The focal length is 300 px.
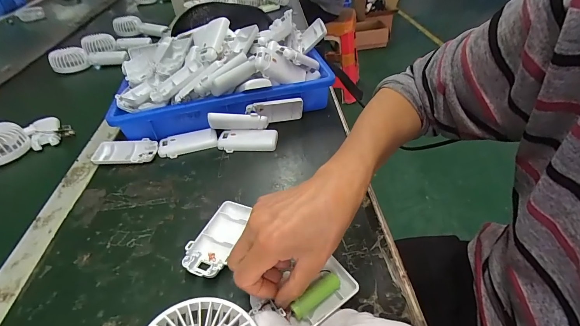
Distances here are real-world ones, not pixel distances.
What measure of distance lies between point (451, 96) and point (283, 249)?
0.750 ft

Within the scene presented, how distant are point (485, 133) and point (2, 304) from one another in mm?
525

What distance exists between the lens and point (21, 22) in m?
1.377

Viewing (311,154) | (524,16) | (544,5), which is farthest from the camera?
(311,154)

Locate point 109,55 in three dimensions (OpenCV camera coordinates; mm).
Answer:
(-503, -301, 834)

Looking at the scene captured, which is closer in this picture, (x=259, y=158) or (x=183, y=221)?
(x=183, y=221)

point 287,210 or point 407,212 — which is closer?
point 287,210

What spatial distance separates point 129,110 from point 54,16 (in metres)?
1.498

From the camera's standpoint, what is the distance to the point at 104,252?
0.349 meters

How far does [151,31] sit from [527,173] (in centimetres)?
113.3

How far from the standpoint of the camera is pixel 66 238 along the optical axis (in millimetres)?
369

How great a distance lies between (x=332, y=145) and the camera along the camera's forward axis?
0.463 meters

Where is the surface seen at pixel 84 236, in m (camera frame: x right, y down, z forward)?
(-0.255, 0.091, 0.370)

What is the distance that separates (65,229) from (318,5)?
168.2 cm

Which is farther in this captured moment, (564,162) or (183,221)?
(183,221)

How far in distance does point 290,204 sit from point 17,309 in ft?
1.020

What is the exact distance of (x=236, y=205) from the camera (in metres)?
0.369

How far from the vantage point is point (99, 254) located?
347mm

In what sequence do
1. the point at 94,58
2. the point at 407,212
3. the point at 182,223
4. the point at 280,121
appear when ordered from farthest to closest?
the point at 407,212, the point at 94,58, the point at 280,121, the point at 182,223

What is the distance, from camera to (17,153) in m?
0.526

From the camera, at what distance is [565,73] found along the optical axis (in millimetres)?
207

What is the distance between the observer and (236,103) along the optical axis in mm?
482

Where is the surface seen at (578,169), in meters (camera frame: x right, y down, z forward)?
(0.206, 0.004, 0.214)
